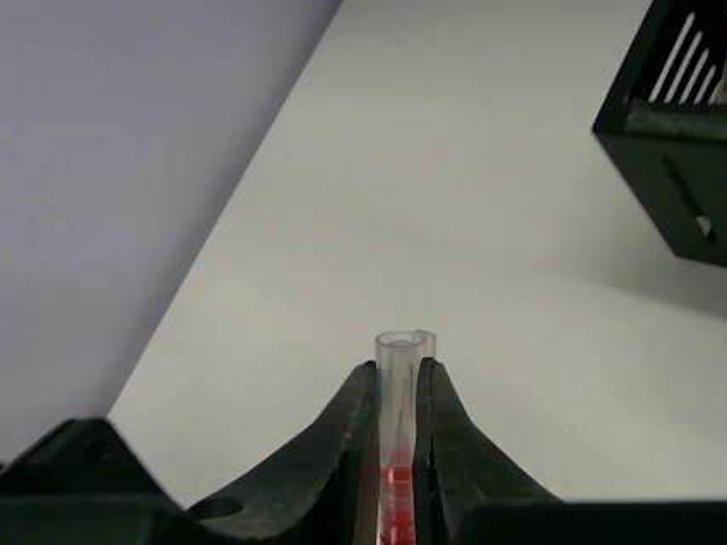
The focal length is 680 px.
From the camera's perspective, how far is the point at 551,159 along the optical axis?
0.47 m

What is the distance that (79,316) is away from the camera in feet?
2.24

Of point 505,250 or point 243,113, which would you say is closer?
point 505,250

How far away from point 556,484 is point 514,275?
5.58 inches

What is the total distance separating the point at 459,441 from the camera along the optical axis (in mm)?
96

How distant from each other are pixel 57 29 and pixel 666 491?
1.975 ft

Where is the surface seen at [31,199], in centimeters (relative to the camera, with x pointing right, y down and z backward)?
(-29.6, -6.5, -63.4)

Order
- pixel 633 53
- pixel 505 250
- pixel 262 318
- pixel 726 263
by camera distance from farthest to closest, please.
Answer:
pixel 262 318, pixel 505 250, pixel 726 263, pixel 633 53

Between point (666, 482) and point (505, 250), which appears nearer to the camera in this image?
point (666, 482)

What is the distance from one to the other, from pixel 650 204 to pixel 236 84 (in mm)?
511

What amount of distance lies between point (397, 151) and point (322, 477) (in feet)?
1.69

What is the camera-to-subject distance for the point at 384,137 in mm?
604

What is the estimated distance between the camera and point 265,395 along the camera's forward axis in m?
0.55

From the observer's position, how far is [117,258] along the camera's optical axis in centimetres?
69.3

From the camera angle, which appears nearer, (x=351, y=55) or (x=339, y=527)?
(x=339, y=527)

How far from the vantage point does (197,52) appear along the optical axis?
0.70 m

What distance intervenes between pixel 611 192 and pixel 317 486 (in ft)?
1.28

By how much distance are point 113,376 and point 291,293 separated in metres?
0.25

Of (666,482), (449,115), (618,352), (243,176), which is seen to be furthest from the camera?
(243,176)

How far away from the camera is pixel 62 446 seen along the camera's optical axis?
195 mm

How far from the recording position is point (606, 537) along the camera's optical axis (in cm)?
3.1

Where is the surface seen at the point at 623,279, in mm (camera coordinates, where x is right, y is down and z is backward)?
(155, 4, -392)

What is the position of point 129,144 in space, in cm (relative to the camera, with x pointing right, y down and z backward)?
(-22.4, -12.3, -67.6)
